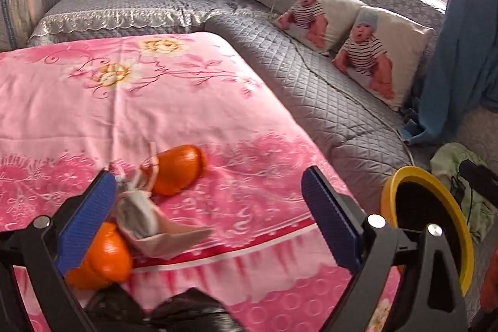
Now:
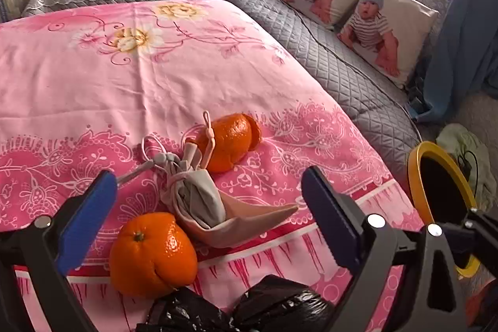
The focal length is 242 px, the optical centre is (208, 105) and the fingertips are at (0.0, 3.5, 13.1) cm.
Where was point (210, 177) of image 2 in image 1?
[148, 197]
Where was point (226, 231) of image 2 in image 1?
[154, 244]
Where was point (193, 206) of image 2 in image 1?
[132, 220]
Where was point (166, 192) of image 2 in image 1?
[114, 207]
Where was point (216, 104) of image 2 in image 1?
[176, 135]
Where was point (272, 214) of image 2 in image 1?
[192, 233]
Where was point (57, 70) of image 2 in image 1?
[47, 101]
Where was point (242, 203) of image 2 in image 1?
[171, 222]
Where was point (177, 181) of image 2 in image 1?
[121, 199]
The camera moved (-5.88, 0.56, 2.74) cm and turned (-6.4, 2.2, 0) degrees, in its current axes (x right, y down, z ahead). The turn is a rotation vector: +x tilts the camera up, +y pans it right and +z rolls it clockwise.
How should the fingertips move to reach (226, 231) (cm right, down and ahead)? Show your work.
Match in image 1: (154, 244)
Lens distortion: too large to triangulate
Depth ≈ 14.2 cm
Right of the camera ≈ 1.1 cm
Down from the camera ≈ 8.2 cm
From the fingertips = (right, down, depth) − fingertips = (1.1, 8.2, 14.2) − (0.0, 3.5, 13.1) = (1.1, 4.7, 1.1) cm
Between the fingers? no
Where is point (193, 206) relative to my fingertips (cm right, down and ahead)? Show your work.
Match in image 1: (132, 220)
Lens distortion: too large to triangulate
Depth ≈ 15.0 cm
Right of the camera ≈ -1.0 cm
Down from the camera ≈ 6.7 cm
From the fingertips = (right, down, depth) − fingertips = (-1.0, 6.7, 15.0) − (0.0, 3.5, 13.1) = (-1.0, 3.2, 1.9) cm
Between the fingers? no
